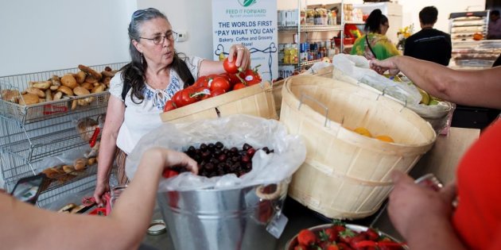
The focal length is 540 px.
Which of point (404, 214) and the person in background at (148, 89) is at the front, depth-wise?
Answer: point (404, 214)
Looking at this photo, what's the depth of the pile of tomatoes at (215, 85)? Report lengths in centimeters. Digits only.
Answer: 163
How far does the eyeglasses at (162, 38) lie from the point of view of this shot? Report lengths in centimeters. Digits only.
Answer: 204
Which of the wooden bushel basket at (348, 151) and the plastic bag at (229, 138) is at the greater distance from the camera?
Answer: plastic bag
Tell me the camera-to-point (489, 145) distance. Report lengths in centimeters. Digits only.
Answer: 95
